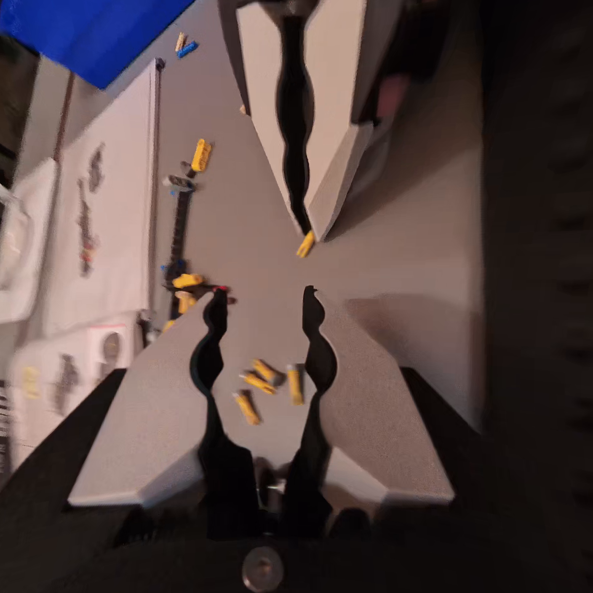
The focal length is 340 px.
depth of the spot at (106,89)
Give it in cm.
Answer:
approximately 42 cm
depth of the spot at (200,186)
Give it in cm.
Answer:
approximately 27 cm
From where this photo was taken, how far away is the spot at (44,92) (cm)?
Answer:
approximately 56 cm
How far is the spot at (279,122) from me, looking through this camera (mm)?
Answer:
approximately 168 mm
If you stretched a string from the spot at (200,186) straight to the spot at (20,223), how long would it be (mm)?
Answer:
approximately 371 mm
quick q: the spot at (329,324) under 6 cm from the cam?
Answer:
no
